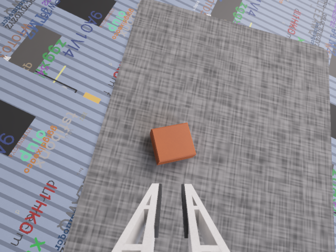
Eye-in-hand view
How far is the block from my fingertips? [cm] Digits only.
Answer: 9.2
